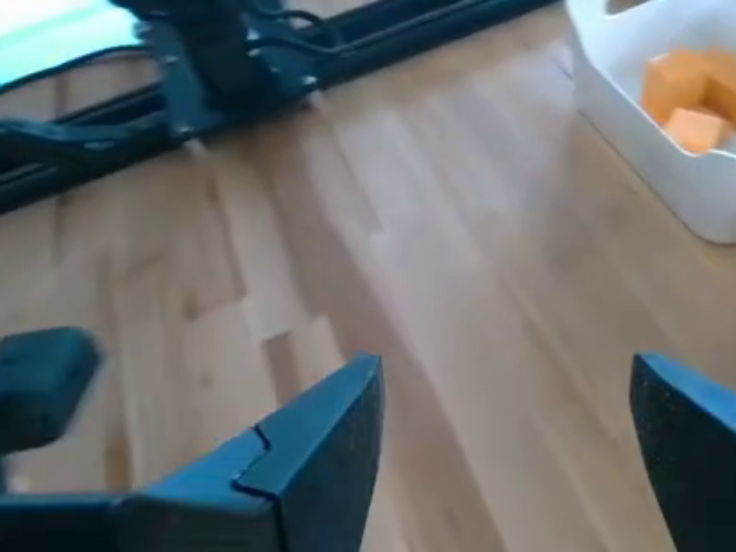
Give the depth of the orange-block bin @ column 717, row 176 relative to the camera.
29.5 cm
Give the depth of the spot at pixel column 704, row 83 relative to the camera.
37.9 cm
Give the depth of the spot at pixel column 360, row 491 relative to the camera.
9.0 cm
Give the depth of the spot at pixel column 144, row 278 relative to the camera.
44.3 cm
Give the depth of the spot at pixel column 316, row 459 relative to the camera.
7.1 cm
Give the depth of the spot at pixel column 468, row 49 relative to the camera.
51.3 cm
